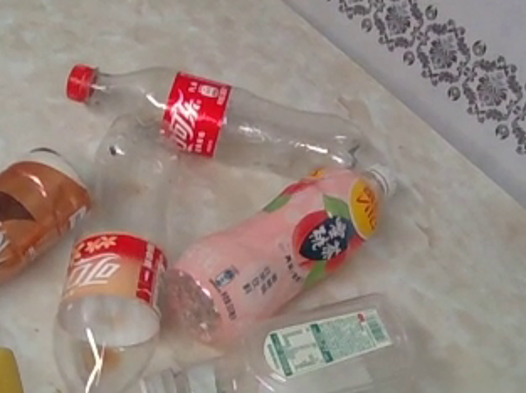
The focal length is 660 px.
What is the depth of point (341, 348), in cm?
39.2
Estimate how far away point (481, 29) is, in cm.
60.4
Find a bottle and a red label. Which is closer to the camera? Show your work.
Bottle: pixel (318, 366), depth ≈ 38.3 cm
Red label: pixel (194, 116), depth ≈ 51.8 cm
Comparison: 38.3 < 51.8
Closer to the camera: bottle
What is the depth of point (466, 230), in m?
0.58
